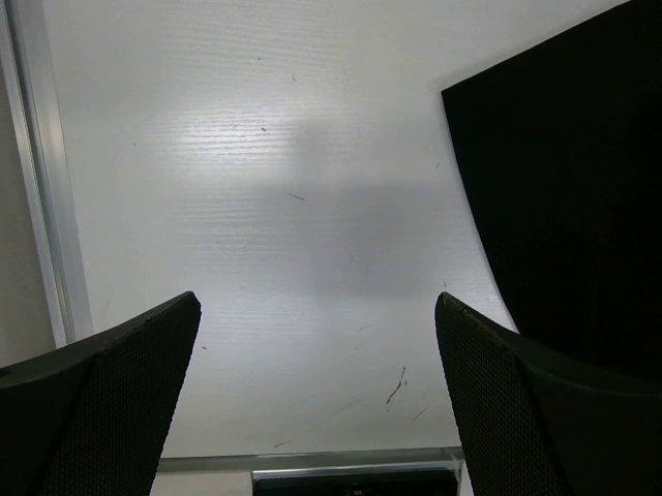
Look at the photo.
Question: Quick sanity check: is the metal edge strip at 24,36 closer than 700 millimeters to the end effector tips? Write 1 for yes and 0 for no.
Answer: 1

